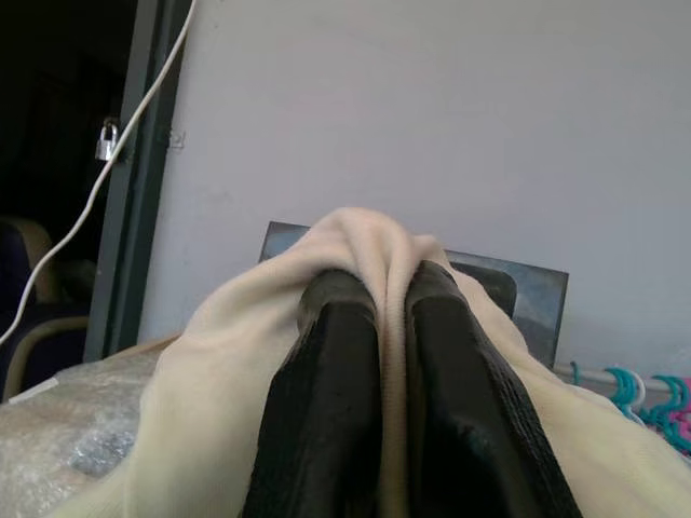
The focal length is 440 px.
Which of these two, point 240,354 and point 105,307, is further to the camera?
point 105,307

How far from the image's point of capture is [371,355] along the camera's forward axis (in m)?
0.065

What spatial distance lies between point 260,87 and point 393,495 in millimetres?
843

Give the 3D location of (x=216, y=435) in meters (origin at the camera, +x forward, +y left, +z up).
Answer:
(0.081, 0.024, -0.033)

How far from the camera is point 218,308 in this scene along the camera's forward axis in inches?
4.06

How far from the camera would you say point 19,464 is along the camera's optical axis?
27.6 centimetres

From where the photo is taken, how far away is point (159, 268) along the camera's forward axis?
83.9cm

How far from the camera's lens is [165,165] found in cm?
83.0

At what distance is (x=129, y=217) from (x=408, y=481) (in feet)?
2.779

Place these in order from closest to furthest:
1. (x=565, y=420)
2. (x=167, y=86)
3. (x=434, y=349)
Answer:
(x=434, y=349) → (x=565, y=420) → (x=167, y=86)

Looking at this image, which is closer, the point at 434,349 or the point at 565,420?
the point at 434,349

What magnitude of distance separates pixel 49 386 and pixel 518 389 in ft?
1.329

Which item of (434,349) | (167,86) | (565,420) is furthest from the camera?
(167,86)

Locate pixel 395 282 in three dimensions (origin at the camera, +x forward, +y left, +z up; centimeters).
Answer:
(8.3, -0.9, -0.5)

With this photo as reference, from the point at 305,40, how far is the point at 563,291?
24.65 inches

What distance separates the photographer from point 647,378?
57.1cm

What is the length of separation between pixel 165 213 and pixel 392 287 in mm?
835

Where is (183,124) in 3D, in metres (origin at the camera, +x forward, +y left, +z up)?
(0.823, 0.307, 0.243)

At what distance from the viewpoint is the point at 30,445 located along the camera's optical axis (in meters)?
0.289

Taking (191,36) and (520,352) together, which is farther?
(191,36)

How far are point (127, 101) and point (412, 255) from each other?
0.860m

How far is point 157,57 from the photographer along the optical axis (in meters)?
0.808

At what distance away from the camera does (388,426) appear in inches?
2.72
